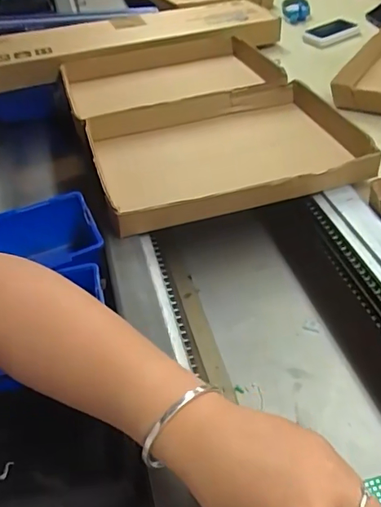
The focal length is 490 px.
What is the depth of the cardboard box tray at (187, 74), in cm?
80.1
